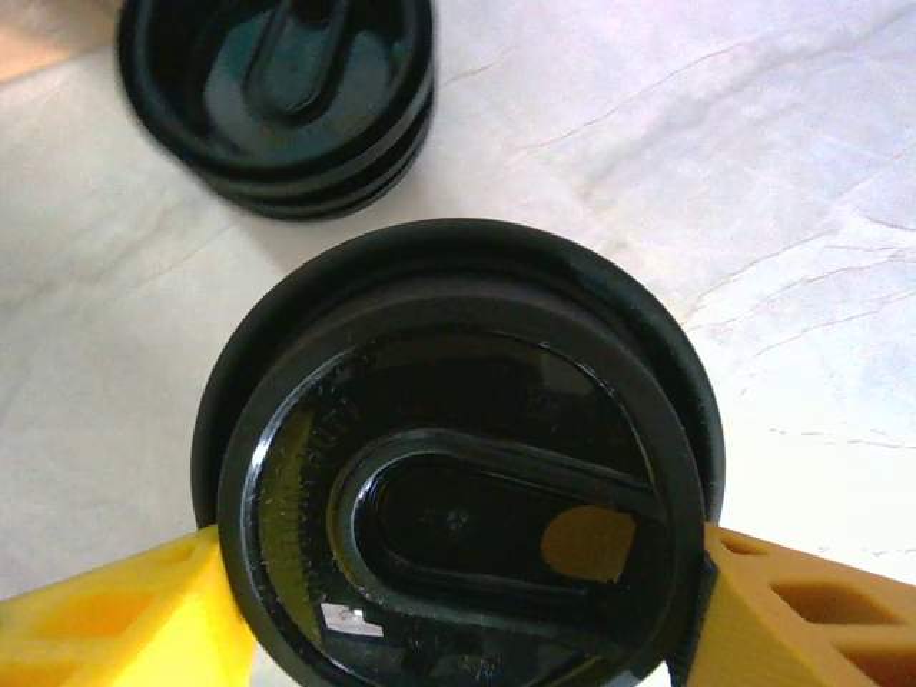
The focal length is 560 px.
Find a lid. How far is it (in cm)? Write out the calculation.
Position in the image: (281, 99)
Opposite edges: (133, 108), (430, 108)
Apparent size = 430 - 133 = 297 px
True size ≈ 8.2 cm
Distance from the camera = focal length × true size / apparent size = 560 × 8.2 / 297 = 15.5 cm
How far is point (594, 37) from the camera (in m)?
0.201
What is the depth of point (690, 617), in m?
0.081
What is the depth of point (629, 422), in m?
0.080
